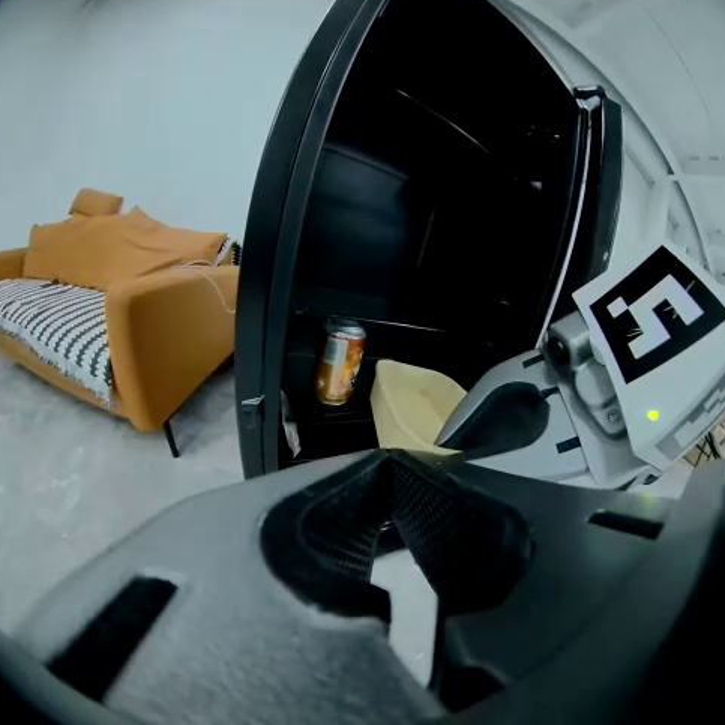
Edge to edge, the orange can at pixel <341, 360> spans 5.3 cm.
